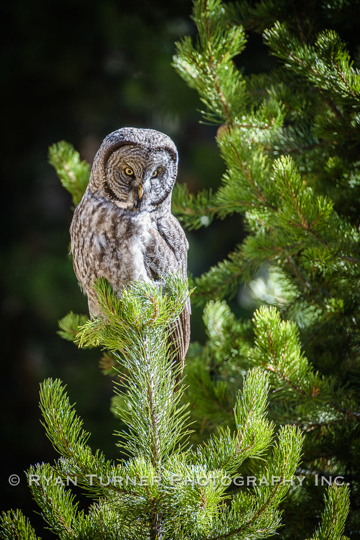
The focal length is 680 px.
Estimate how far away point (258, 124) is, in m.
1.844
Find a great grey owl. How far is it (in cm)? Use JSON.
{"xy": [131, 221], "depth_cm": 164.9}
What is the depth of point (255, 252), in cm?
181.1
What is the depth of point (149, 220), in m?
1.674
